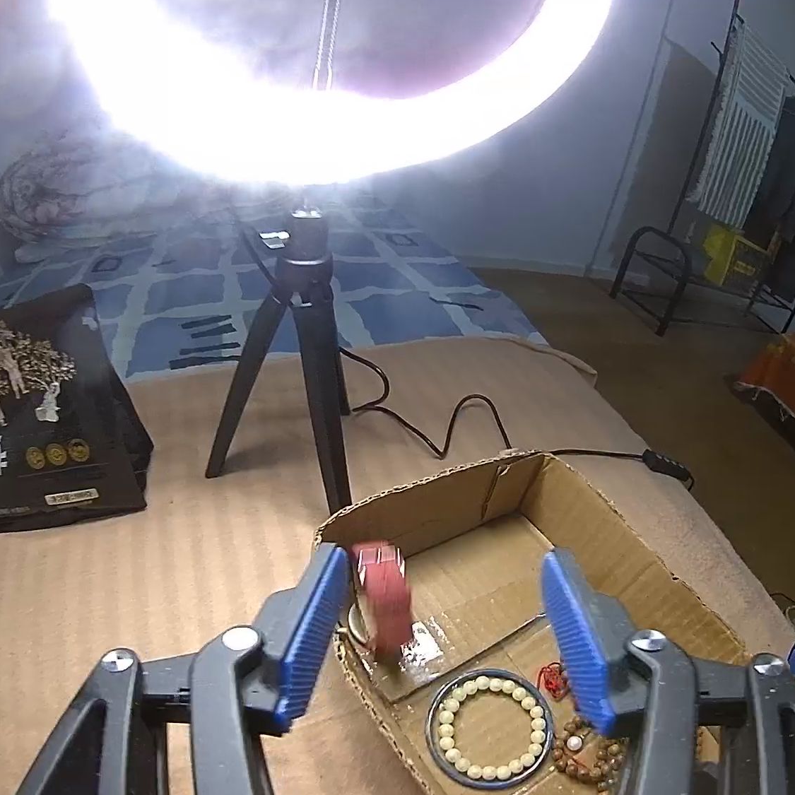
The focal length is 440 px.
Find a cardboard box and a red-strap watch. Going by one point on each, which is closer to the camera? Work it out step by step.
Cardboard box: at (610, 517), depth: about 25.9 cm
Red-strap watch: at (381, 599), depth: about 18.7 cm
Compare the depths: 18.7 < 25.9
Answer: red-strap watch
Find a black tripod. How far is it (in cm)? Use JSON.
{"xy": [321, 375], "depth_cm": 24.1}
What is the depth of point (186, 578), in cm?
23.3
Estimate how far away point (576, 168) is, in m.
1.550
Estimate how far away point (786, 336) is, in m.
1.167
